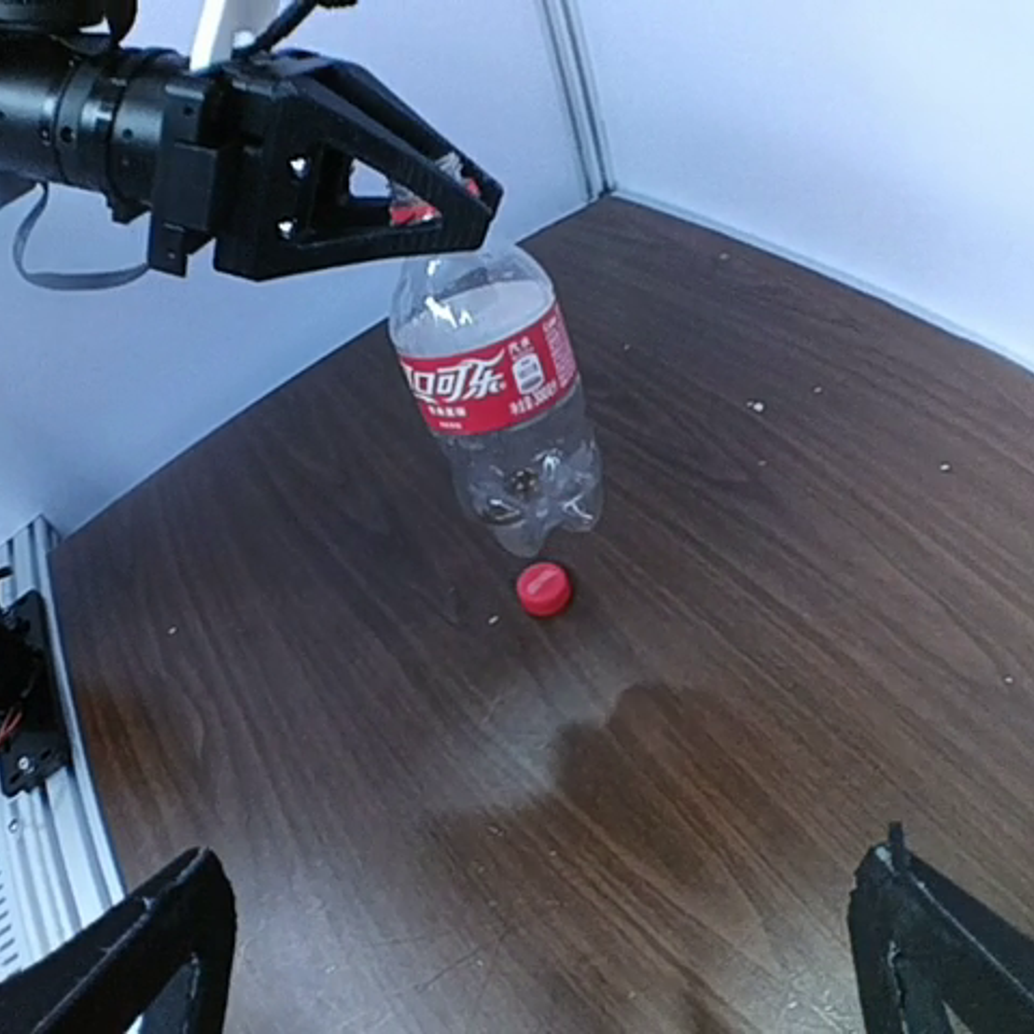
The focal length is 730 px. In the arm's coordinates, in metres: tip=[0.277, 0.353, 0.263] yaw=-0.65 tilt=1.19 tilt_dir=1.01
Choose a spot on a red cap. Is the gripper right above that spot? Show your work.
Red cap: pixel (543, 587)
Where the gripper would land: (668, 1017)
Error right in the picture ≈ -0.049 m
Error up in the picture ≈ 0.238 m
Picture right, in the arm's axes = (cos(yaw), sin(yaw)) = (cos(-0.65), sin(-0.65)) = (0.796, -0.605)
Picture up, in the arm's axes = (-sin(yaw), cos(yaw)) = (0.605, 0.796)
Move = error right · picture right + error up · picture up = -0.049 · (0.796, -0.605) + 0.238 · (0.605, 0.796) = (0.105, 0.219) m
New position = tip + move = (0.277, 0.353) + (0.105, 0.219) = (0.382, 0.572) m
Distance to move = √(0.105² + 0.219²) = 0.243 m
Lined up (within 0.02 m)? 0.243 ≥ 0.02, so no
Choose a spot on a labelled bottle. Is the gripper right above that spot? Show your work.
Labelled bottle: pixel (490, 388)
Where the gripper would land: (668, 1017)
Error right in the picture ≈ -0.027 m
Error up in the picture ≈ 0.181 m
Picture right, in the arm's axes = (cos(yaw), sin(yaw)) = (cos(-0.65), sin(-0.65)) = (0.796, -0.605)
Picture up, in the arm's axes = (-sin(yaw), cos(yaw)) = (0.605, 0.796)
Move = error right · picture right + error up · picture up = -0.027 · (0.796, -0.605) + 0.181 · (0.605, 0.796) = (0.088, 0.160) m
New position = tip + move = (0.277, 0.353) + (0.088, 0.160) = (0.365, 0.513) m
Distance to move = √(0.088² + 0.160²) = 0.183 m
Lined up (within 0.02 m)? 0.183 ≥ 0.02, so no
